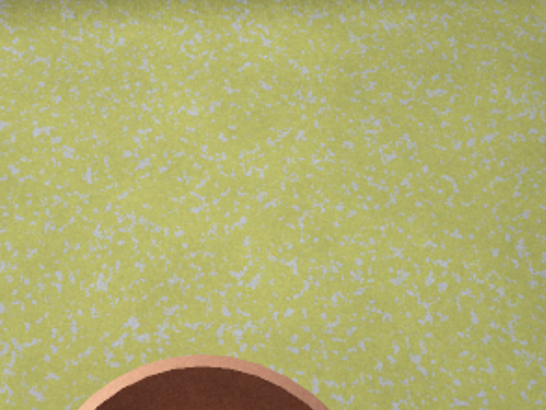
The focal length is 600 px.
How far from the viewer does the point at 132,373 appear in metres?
0.149

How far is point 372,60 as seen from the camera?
31.0 centimetres

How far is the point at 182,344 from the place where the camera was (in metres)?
0.236

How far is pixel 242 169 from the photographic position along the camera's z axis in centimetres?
27.3

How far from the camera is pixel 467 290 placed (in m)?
0.267

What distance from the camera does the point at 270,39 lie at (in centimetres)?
30.6
